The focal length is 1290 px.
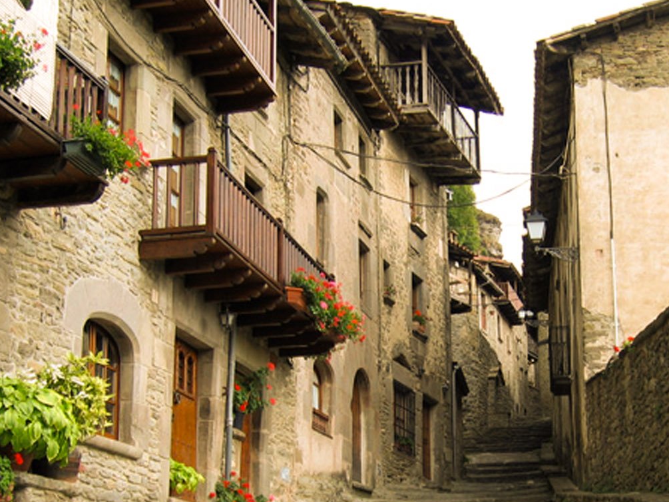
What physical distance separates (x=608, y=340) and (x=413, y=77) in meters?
8.62

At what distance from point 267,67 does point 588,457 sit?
26.9ft

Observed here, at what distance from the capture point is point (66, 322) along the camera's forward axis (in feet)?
39.2

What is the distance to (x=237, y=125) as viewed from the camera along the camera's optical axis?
16786 millimetres

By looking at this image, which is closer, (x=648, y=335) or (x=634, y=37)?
(x=648, y=335)

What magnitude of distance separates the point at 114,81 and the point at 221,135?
2505mm

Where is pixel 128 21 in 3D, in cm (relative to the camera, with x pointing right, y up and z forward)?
(-218, 244, 1389)

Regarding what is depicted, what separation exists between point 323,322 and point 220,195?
3.29m

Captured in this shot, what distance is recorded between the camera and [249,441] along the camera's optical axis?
54.9 ft

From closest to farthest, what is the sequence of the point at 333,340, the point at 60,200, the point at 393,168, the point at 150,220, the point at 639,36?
the point at 60,200 → the point at 150,220 → the point at 333,340 → the point at 639,36 → the point at 393,168

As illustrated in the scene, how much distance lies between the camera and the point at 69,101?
11212 mm

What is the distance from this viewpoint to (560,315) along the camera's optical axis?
1053 inches

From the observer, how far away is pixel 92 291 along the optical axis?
40.9 feet

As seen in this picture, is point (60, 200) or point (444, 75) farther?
point (444, 75)

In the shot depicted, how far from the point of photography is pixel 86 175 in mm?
11052

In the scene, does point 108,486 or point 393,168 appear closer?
point 108,486

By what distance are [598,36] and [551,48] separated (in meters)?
0.86

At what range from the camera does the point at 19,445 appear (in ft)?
32.6

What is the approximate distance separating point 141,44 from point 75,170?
11.6 feet

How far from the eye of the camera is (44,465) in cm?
1058

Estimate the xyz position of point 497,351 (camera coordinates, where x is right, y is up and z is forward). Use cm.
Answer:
(530, -328, 4156)

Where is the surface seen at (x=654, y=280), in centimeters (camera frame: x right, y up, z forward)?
(487, -45, 1933)

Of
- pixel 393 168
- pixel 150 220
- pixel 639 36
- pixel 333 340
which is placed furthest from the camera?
pixel 393 168
